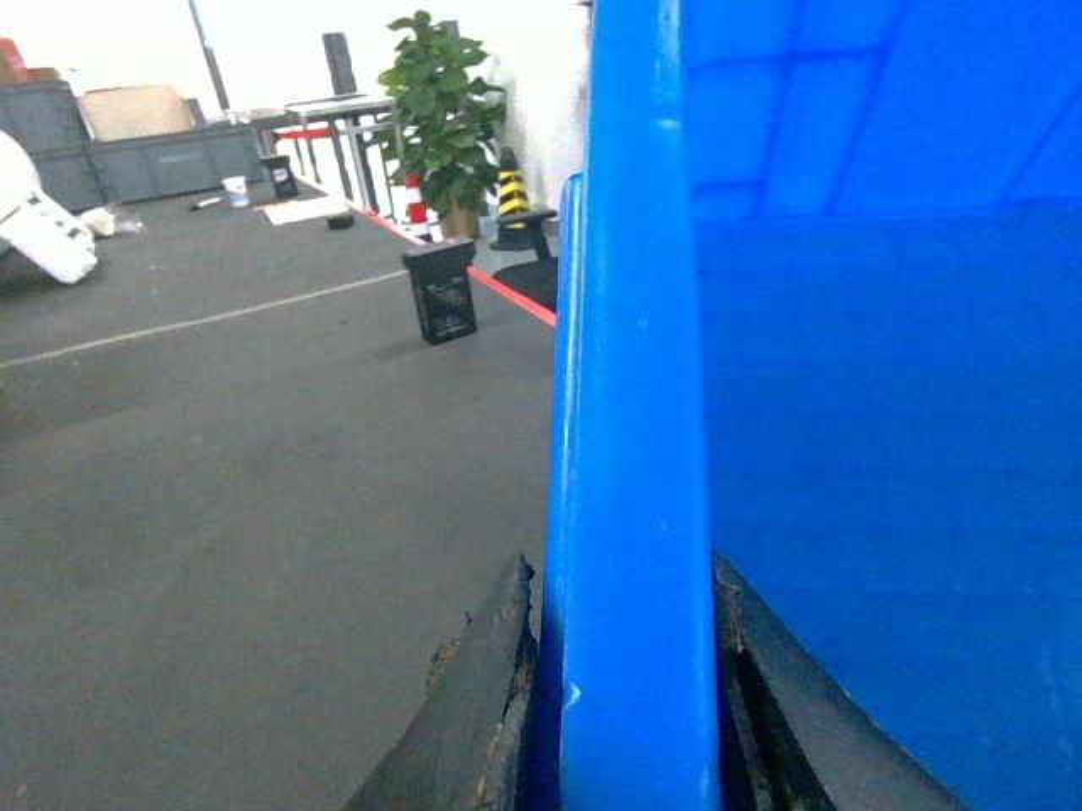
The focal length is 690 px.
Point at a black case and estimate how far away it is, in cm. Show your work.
Location: (440, 291)
Opposite edges: (435, 243), (459, 337)
Span in the image = √((459 − 435)² + (337 − 243)²) = 97 px
Real span ≈ 13.6 cm
Depth = focal length × real span / span in the image = 690 × 13.6 / 97 = 96.7 cm
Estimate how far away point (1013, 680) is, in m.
0.213
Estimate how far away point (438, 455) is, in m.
0.718
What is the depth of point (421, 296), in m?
0.956
